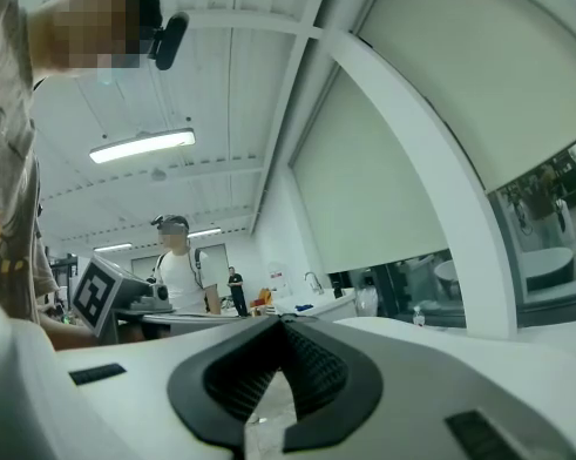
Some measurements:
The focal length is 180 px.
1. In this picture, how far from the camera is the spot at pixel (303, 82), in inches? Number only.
54.2
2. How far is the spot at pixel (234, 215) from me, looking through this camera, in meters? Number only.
4.188
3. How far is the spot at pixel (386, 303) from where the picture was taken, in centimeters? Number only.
133.9
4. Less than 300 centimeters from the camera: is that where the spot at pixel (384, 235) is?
Yes.
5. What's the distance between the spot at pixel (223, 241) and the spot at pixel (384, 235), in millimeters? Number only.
4939
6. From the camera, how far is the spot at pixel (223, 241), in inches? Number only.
209.1
